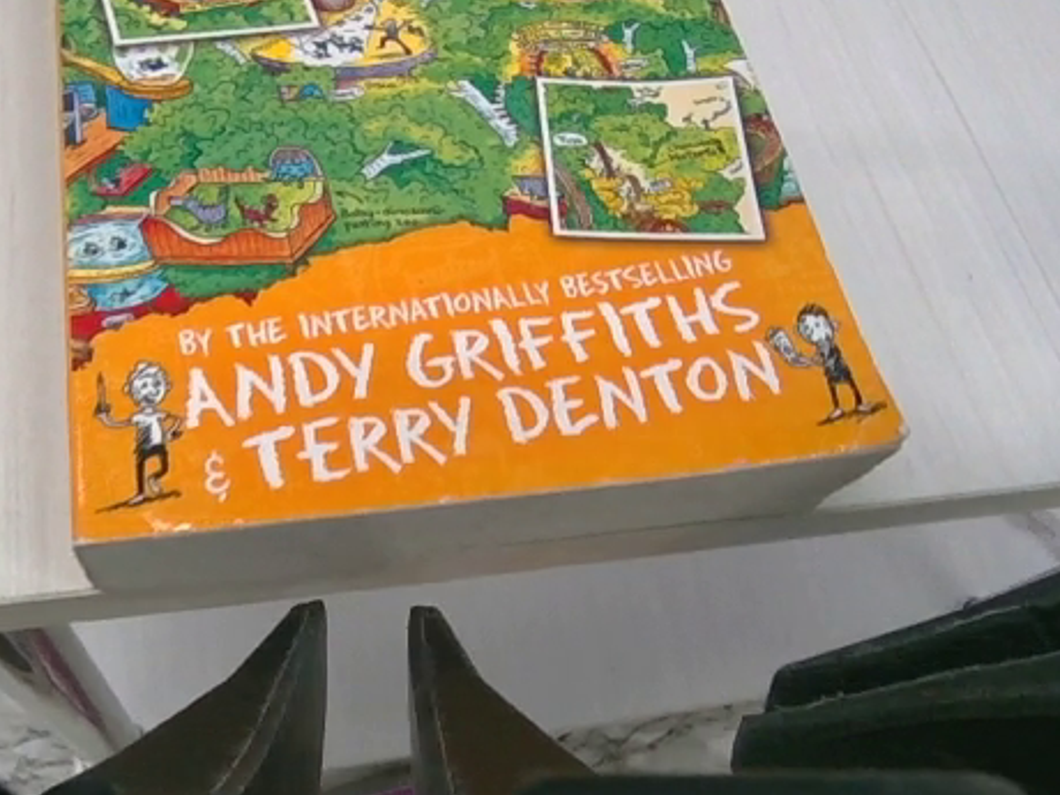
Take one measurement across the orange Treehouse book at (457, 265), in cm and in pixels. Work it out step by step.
Actual span ~ 12.8 cm
Opposite edges: (68, 277), (824, 254)
Span in pixels = sqrt((824 - 68)**2 + (277 - 254)**2) = 756 px
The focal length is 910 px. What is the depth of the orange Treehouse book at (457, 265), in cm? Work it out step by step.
Depth = focal length * actual span / span in pixels = 910 * 12.8 / 756 = 15.4 cm
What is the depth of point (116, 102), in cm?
15.5
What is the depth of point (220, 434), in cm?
13.4
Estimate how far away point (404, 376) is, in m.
0.141
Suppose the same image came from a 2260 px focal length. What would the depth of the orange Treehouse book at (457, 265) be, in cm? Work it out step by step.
Depth = focal length * actual span / span in pixels = 2260 * 12.8 / 756 = 38.3 cm
